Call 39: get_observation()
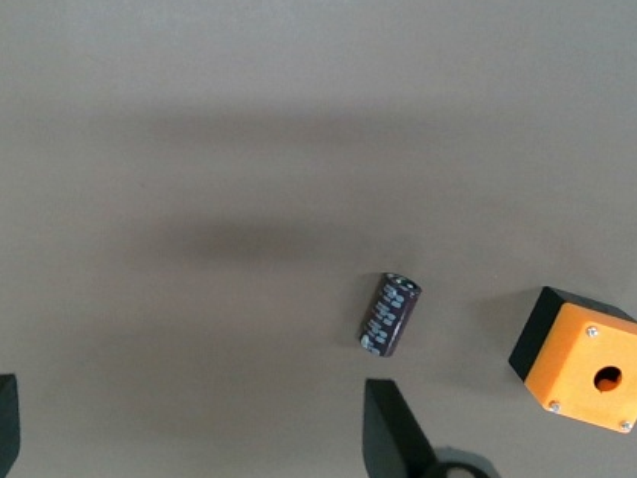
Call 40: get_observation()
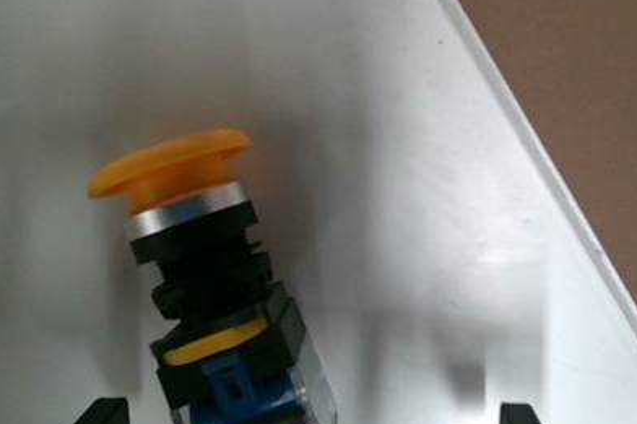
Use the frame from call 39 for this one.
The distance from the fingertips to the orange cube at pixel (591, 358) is 38.5 cm.
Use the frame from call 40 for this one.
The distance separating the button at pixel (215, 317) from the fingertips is 4.9 cm.
